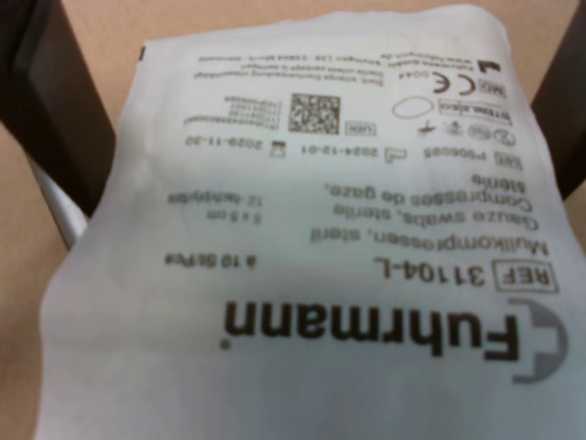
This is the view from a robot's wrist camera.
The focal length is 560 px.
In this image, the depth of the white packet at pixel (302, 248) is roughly 2.9 inches.
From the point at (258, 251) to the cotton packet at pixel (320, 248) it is 0.3 inches.
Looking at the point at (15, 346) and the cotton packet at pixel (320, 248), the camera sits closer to the cotton packet at pixel (320, 248).
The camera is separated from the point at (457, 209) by 3.1 inches.
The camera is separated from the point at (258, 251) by 2.9 inches.
